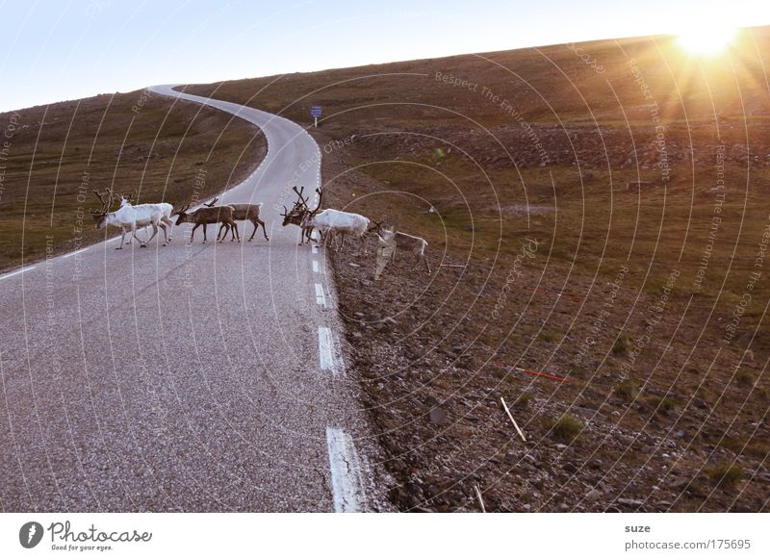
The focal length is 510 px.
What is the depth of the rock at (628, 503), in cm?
671.9
